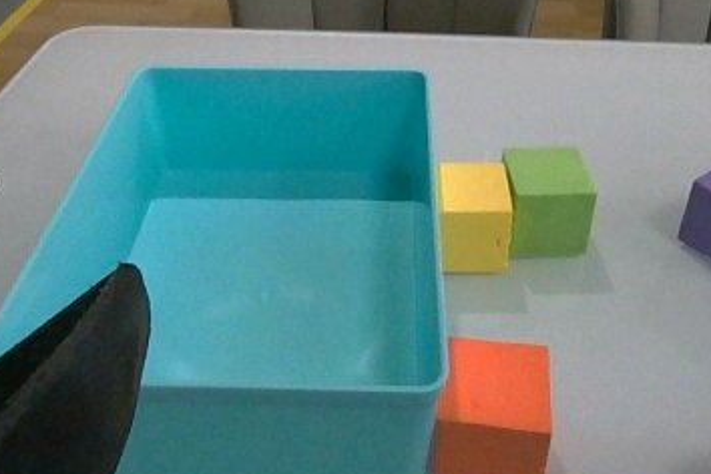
- approach-axis distance from fingertips to the orange cube @ (495, 408): 8.6 in
- the orange cube @ (495, 408) left or right of hand: right
- the orange cube @ (495, 408) up/down offset (gripper frame): 10.8 in down
